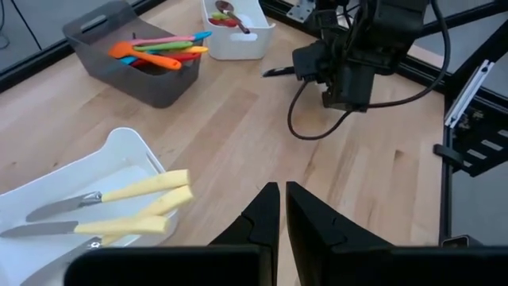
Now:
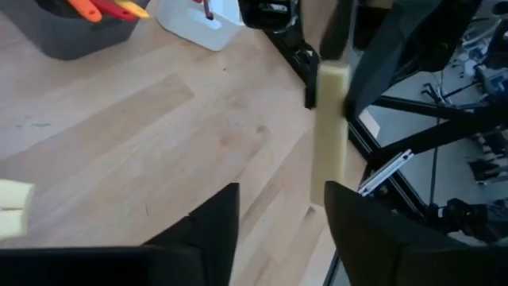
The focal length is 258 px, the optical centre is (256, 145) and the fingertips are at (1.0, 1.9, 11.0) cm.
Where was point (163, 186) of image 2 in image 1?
[263, 167]
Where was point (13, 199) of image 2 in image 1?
[180, 179]
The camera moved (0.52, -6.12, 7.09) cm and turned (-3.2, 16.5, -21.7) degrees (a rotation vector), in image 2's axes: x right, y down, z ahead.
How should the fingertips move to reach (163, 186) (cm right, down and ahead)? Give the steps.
Same point in image 1: (263, 167)
Lens distortion: small
Without the rotation = (263, 167) rotated by (3.2, -16.5, 21.7) degrees = (183, 140)
Disparity in y = 140 - 186 = -46 px
Pixels from centre = 140 - 145 = -5 px
Depth = (focal length * move down - pixels from centre * move ahead) / disparity = (258 * (-6.12) - (-5) * 7.09) / (-46) = (-1578.96 - (-35.45)) / (-46) = -1543.51 / (-46) = 33.6 cm
Right of the camera = (x - centre x) * depth / focal length = (163 - 256) * 33.6 / 258 = -12.1 cm
Down from the camera = (y - centre y) * depth / focal length = (186 - 145) * 33.6 / 258 = 5.3 cm
Offset = (right, down, depth) - fingertips = (-12.1, 5.3, 33.6) - (1.0, 1.9, 11.0) = (-13.1, 3.4, 22.6) cm
Would closing now pinch that exact spot? no
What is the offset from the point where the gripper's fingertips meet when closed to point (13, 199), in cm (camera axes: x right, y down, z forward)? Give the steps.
Same point in image 1: (180, 179)
Lens distortion: small
Without the rotation = (180, 179) rotated by (3.2, -16.5, 21.7) degrees = (85, 118)
Disparity in y = 118 - 199 = -81 px
Pixels from centre = 118 - 145 = -27 px
Depth = (focal length * move down - pixels from centre * move ahead) / disparity = (258 * (-6.12) - (-27) * 7.09) / (-81) = (-1578.96 - (-191.43)) / (-81) = -1387.53 / (-81) = 17.1 cm
Right of the camera: about -16.3 cm
Down from the camera: about 3.6 cm
Offset = (right, down, depth) - fingertips = (-16.3, 3.6, 17.1) - (1.0, 1.9, 11.0) = (-17.3, 1.7, 6.1) cm
Would closing now pinch that exact spot? no
